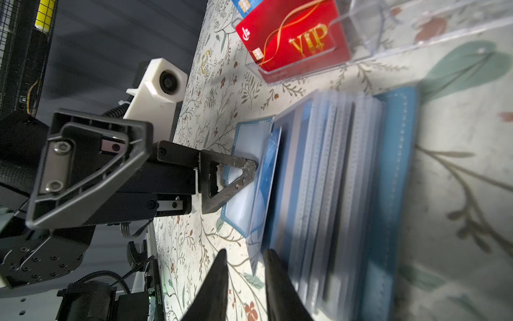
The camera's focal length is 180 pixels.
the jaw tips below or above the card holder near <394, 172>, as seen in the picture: below
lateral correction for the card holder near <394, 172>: right
